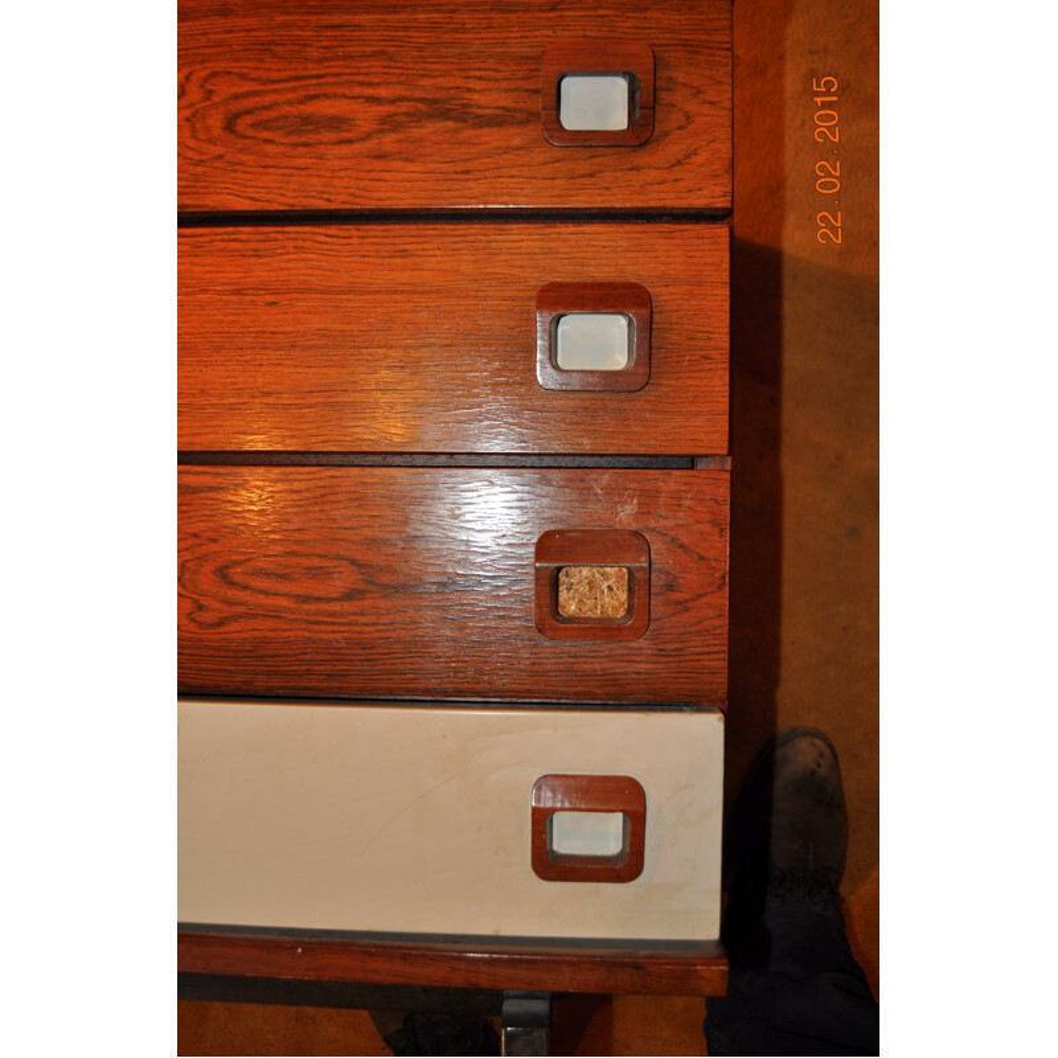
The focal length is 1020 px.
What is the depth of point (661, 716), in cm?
72.1
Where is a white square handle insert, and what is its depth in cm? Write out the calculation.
Location: (593, 102)
Endpoints: (558, 101), (627, 103)
Apparent size = sqrt((627 - 558)**2 + (103 - 101)**2) = 69 px
Real size ~ 4.8 cm
Distance = focal length * real size / apparent size = 1020 * 4.8 / 69 = 71.0 cm
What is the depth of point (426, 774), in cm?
73.4
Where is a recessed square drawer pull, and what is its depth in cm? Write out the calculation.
Location: (587, 828)
Endpoints: (532, 828), (646, 828)
Apparent size = 646 - 532 = 114 px
Real size ~ 8.1 cm
Distance = focal length * real size / apparent size = 1020 * 8.1 / 114 = 72.5 cm
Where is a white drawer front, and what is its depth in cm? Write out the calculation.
Location: (437, 817)
Endpoints: (183, 813), (718, 825)
Apparent size = sqrt((718 - 183)**2 + (825 - 813)**2) = 535 px
Real size ~ 38.4 cm
Distance = focal length * real size / apparent size = 1020 * 38.4 / 535 = 73.2 cm
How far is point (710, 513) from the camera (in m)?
0.721
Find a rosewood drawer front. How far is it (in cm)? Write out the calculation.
Location: (456, 585)
Endpoints: (183, 581), (726, 589)
Apparent size = sqrt((726 - 183)**2 + (589 - 581)**2) = 543 px
Real size ~ 39.0 cm
Distance = focal length * real size / apparent size = 1020 * 39.0 / 543 = 73.3 cm
